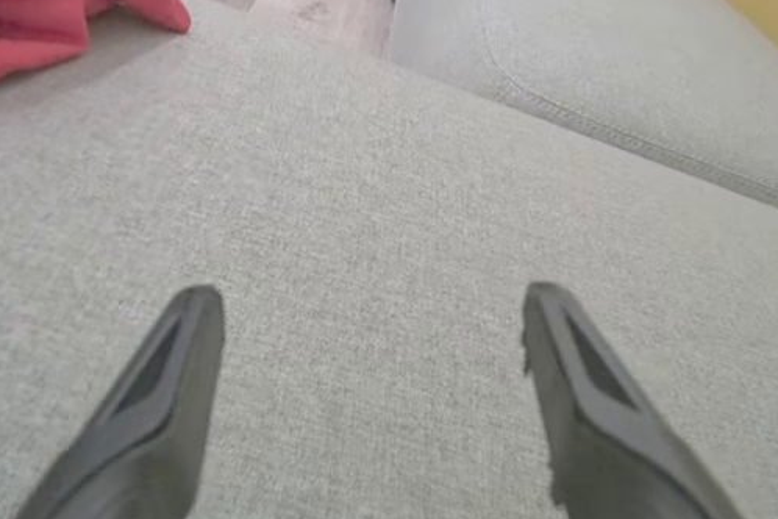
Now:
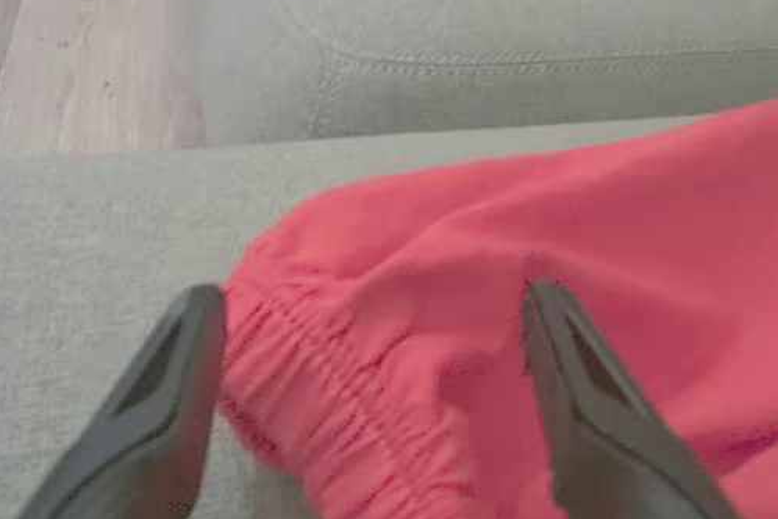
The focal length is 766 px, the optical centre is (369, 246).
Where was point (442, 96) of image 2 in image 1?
[570, 133]
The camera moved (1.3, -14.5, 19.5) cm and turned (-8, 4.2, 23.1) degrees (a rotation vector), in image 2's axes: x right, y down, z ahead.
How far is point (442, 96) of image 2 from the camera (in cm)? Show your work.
In image 1: (570, 133)
Lens distortion: small
Corrected for the turn = (570, 133) rotated by (8, -4.2, -23.1) degrees = (436, -35)
Parallax in y = -35 - 96 = -131 px
Pixels from centre = -35 - 246 = -281 px
Depth = (focal length * move down - pixels from centre * move ahead) / parallax = (766 * (-14.5) - (-281) * 19.5) / (-131) = (-11107 - (-5479.5)) / (-131) = -5627.5 / (-131) = 43.0 cm
